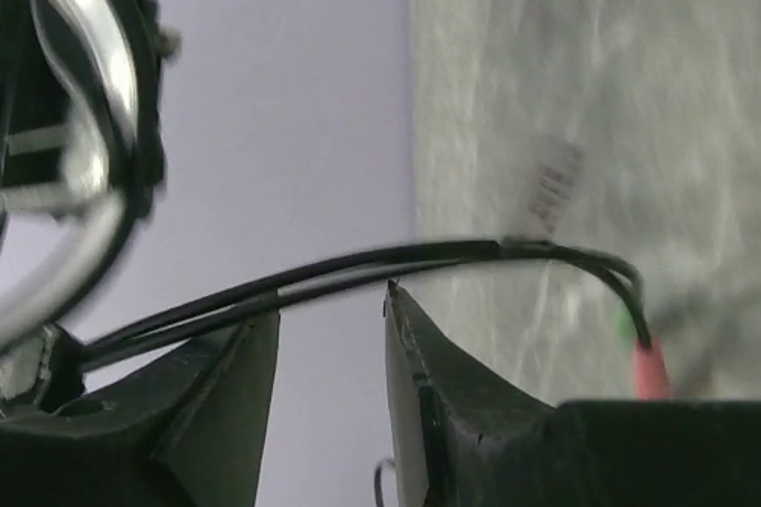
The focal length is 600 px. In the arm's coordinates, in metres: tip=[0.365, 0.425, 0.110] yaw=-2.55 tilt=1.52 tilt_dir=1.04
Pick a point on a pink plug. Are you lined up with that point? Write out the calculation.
Pink plug: pixel (651, 380)
Going straight down, the gripper lands at: (702, 279)
Error right in the picture ≈ 0.024 m (as if seen from straight overhead; perspective puts the point's pixel left of the landing spot)
Error up in the picture ≈ -0.027 m
Picture right, in the arm's axes = (cos(yaw), sin(yaw)) = (cos(-2.55), sin(-2.55)) = (-0.830, -0.558)
Picture up, in the arm's axes = (-sin(yaw), cos(yaw)) = (0.558, -0.830)
Move = error right · picture right + error up · picture up = 0.024 · (-0.830, -0.558) + (-0.027) · (0.558, -0.830) = (-0.035, 0.009) m
Target = tip + move = (0.365, 0.425) + (-0.035, 0.009) = (0.330, 0.434) m
Distance to move = √((-0.035)² + 0.009²) = 0.036 m
Lined up (within 0.02 m)? 0.036 ≥ 0.02, so no
